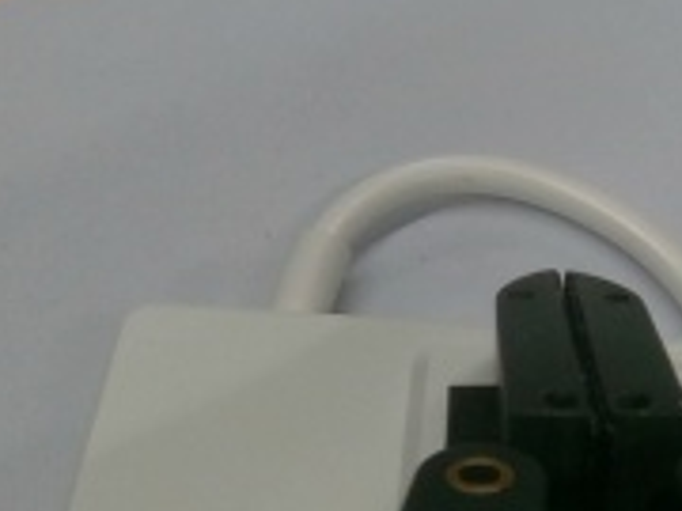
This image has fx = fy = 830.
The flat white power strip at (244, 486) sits 4.2 inches from the camera.
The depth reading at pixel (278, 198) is 6.3 inches.
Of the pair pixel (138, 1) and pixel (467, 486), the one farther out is pixel (138, 1).
